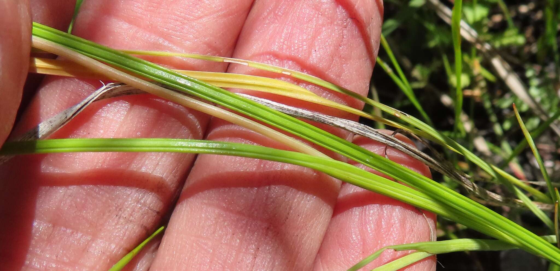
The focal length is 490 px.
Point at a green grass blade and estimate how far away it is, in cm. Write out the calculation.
Pixel: (376, 104)
Opposite edges: (124, 50), (551, 201)
Apparent span = sqrt((551 - 124)^2 + (201 - 50)^2) = 453 px
Physical span: about 6.4 cm
Distance = focal length * physical span / apparent span = 490 * 6.4 / 453 = 6.9 cm
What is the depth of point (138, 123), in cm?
7.3
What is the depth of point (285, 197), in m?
0.07
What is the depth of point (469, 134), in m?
0.10
